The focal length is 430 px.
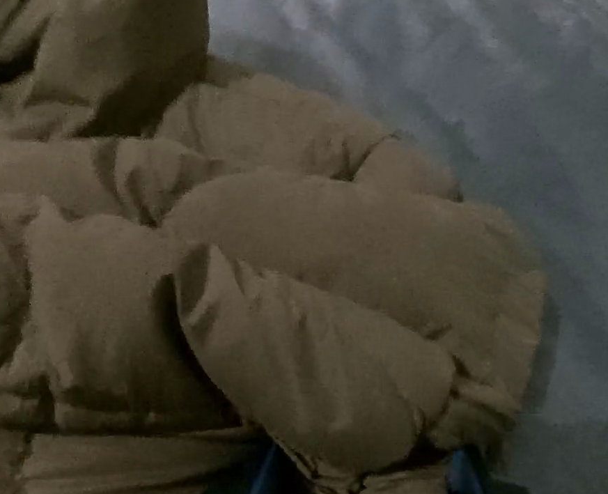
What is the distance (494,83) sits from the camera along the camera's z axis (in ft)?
0.853

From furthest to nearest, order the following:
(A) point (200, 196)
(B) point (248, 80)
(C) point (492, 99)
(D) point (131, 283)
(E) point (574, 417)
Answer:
(C) point (492, 99) → (B) point (248, 80) → (E) point (574, 417) → (A) point (200, 196) → (D) point (131, 283)

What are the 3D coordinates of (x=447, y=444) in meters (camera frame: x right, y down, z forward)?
(0.035, 0.047, 0.092)

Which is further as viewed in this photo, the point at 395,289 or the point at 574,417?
the point at 574,417

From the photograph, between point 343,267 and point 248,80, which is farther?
point 248,80

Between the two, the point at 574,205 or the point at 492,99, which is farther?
the point at 492,99

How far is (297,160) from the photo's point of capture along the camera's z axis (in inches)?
5.87

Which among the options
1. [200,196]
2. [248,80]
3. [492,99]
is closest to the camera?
[200,196]

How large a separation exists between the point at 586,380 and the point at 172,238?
0.169m

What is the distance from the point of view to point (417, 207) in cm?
11.1

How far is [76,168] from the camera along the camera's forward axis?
11.7 cm

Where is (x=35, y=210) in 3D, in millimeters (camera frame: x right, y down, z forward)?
(-77, -14, 105)

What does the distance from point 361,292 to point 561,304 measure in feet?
0.404

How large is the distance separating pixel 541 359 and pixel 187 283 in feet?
0.465

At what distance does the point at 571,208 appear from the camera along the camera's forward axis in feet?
0.660

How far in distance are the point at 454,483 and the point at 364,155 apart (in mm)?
111

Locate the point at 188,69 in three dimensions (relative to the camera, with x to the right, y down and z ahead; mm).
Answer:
(-52, -80, 174)

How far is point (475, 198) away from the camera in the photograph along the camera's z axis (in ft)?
0.655

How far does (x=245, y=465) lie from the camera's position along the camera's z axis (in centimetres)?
9.0

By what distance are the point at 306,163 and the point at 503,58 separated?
0.232 m

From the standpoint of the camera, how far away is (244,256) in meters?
0.104

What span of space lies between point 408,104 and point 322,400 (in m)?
0.198

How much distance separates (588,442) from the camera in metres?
0.133
